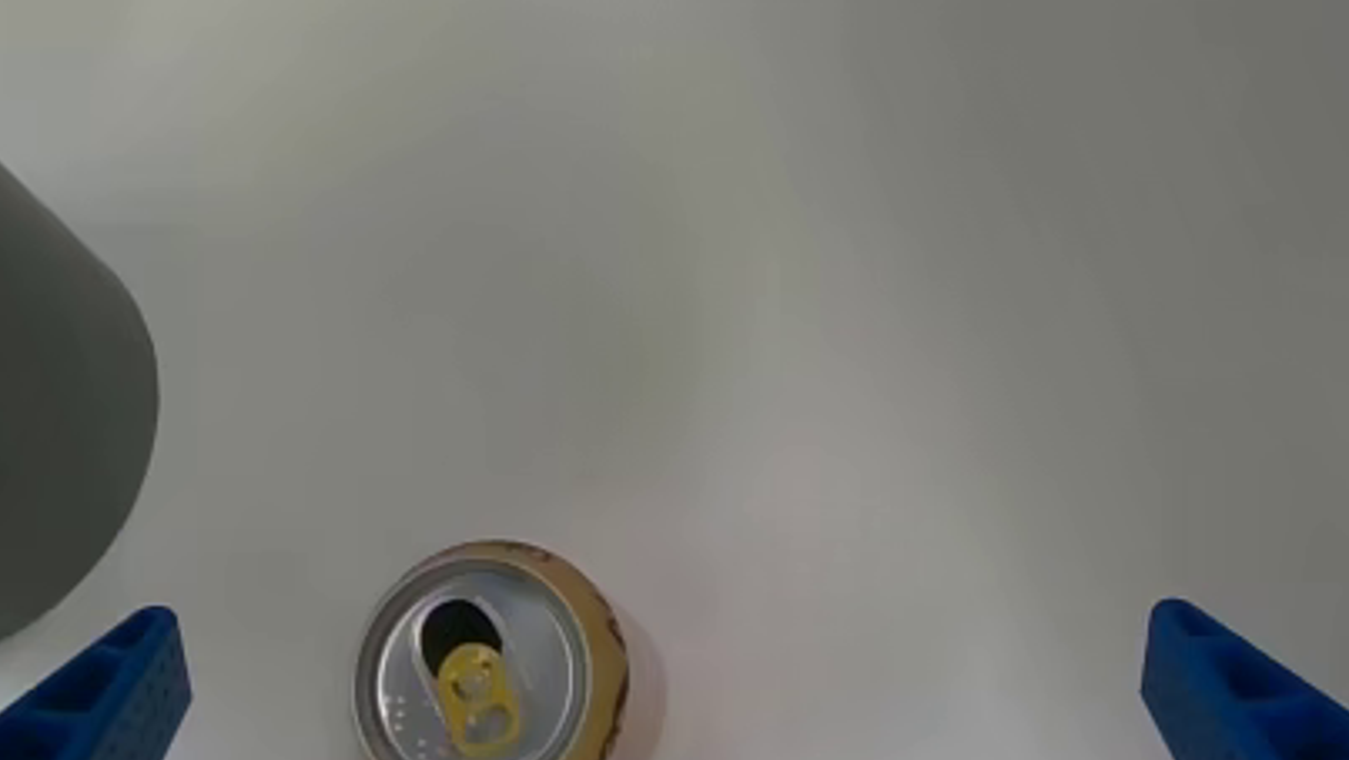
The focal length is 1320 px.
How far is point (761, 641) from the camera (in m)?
0.410
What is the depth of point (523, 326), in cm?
45.3
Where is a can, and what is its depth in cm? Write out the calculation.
Position in the image: (470, 688)
Edge pixels: (356, 688), (627, 688)
Apparent span = 627 - 356 = 271 px
True span ≈ 6.1 cm
Distance from the camera = focal length * true span / apparent span = 1320 * 6.1 / 271 = 29.7 cm
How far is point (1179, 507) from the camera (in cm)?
41.3
